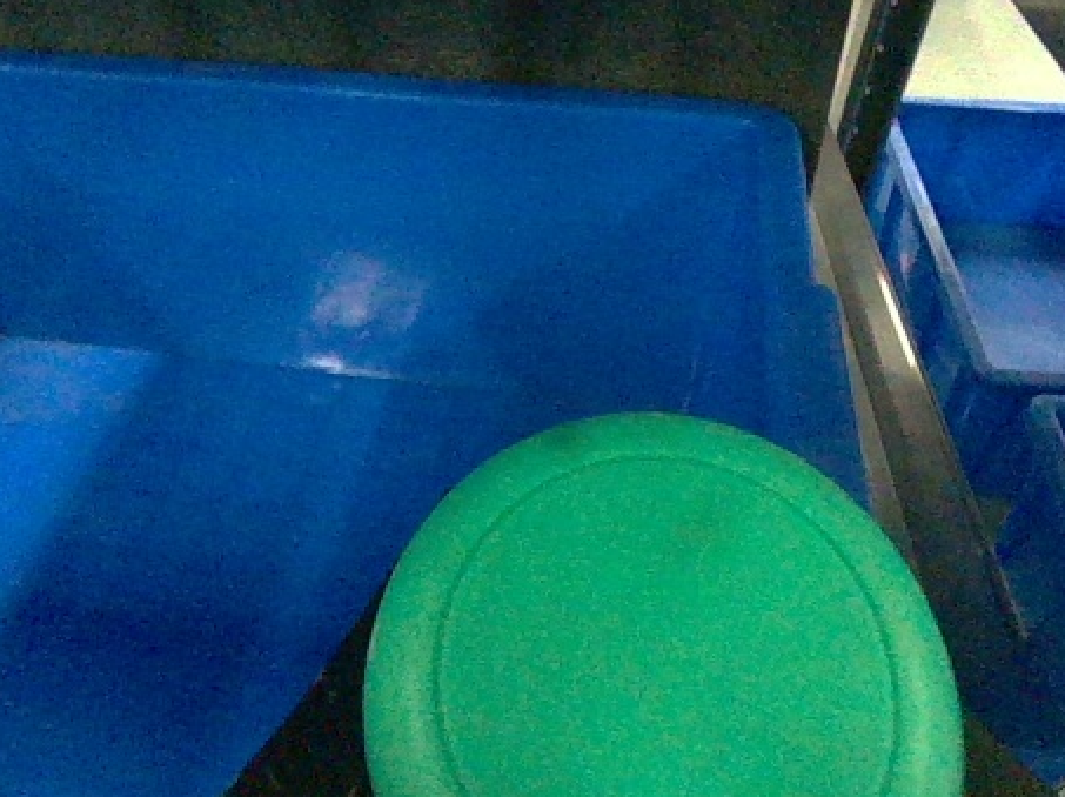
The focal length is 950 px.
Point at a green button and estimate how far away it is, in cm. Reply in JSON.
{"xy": [659, 643], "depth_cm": 6.6}
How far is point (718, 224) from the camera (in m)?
0.39
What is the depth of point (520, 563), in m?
0.07
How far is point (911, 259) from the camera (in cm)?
90.6
